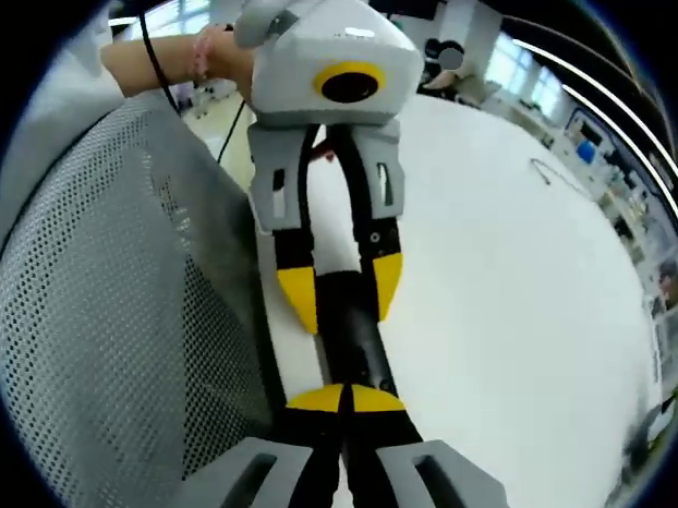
Looking through the camera, the surface at 455,436 is about 0.113 m away.
Looking through the camera, the surface at 451,99 is about 1.601 m away.
Looking through the camera, the surface at 471,218 is about 0.250 m away.
Looking through the camera, the surface at 374,398 is about 0.083 m away.
Looking through the camera, the surface at 472,125 is about 0.507 m away.
